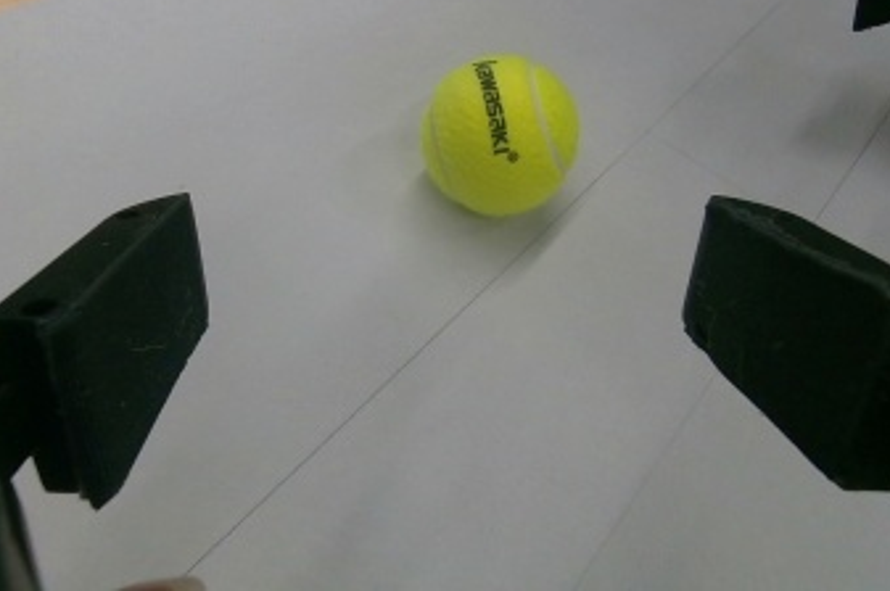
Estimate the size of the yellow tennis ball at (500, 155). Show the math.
Actual span ≈ 6.2 cm
Endpoints: (500, 56), (500, 215)
Span in pixels = 215 - 56 = 159 px
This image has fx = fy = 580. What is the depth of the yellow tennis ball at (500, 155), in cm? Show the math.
Depth = focal length · actual span / span in pixels = 580 · 6.2 / 159 = 22.6 cm
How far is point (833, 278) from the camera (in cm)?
7.0
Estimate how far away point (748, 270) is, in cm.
8.3
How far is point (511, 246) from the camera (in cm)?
25.6
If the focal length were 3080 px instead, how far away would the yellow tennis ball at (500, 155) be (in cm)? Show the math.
Depth = focal length · actual span / span in pixels = 3080 · 6.2 / 159 = 120.1 cm
